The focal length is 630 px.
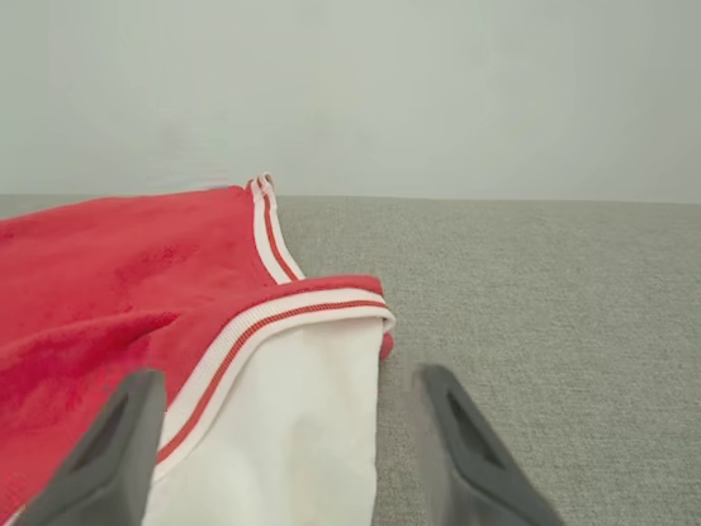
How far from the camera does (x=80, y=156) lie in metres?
0.598

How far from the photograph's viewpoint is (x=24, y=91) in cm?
57.5

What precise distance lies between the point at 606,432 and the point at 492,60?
0.413 meters

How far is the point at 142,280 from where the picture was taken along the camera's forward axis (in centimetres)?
28.4

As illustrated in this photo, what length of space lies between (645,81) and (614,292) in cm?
32.7

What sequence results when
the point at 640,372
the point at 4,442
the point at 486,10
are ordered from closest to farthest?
the point at 4,442
the point at 640,372
the point at 486,10

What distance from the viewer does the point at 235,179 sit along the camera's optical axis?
60.8 centimetres

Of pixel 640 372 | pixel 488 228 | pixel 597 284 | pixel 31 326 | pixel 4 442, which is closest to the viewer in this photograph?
pixel 4 442

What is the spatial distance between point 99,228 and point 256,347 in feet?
0.530

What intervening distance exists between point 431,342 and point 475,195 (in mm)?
365

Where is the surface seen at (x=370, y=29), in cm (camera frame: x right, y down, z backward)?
(1.5, -19.3, -56.1)

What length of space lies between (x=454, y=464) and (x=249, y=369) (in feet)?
0.385

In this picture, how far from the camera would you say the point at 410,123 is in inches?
23.27

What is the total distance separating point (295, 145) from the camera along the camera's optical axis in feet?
1.959

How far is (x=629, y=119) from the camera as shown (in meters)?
0.591

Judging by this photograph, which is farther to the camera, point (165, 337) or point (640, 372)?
point (640, 372)

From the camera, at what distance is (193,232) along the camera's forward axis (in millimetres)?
324

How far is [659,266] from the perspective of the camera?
359mm

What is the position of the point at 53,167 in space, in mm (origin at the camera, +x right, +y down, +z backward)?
(-287, -92, -603)

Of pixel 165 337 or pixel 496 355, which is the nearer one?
pixel 165 337

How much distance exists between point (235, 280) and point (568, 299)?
16.3 cm

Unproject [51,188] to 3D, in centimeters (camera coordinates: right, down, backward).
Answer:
(-29.5, -7.4, -61.1)

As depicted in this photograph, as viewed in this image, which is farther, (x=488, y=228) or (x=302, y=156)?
(x=302, y=156)
